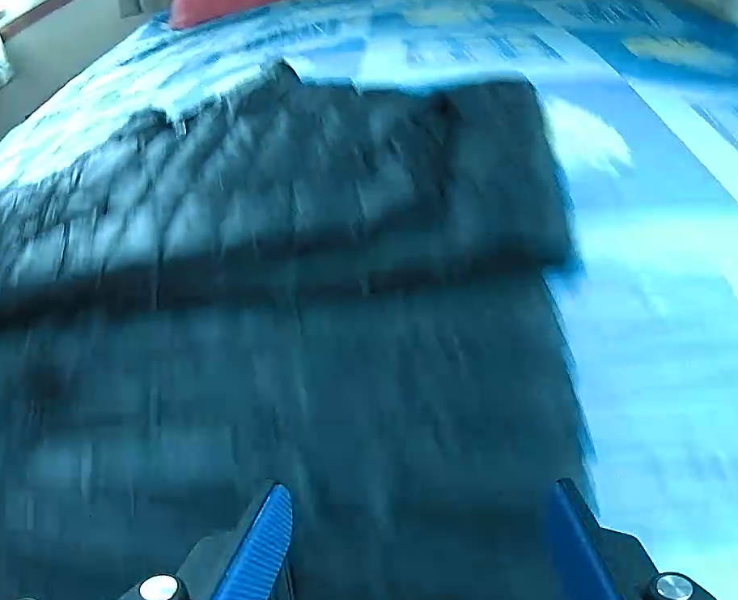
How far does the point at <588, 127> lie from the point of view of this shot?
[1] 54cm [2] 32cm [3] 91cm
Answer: 2
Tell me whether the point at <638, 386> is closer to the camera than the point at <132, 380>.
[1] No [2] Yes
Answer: 2
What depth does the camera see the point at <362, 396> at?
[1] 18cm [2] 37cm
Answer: 1
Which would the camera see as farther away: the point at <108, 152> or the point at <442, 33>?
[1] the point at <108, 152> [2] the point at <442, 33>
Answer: 2
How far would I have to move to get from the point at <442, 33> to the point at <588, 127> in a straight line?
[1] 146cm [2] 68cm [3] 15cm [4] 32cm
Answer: 4
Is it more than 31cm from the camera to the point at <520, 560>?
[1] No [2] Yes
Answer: 1
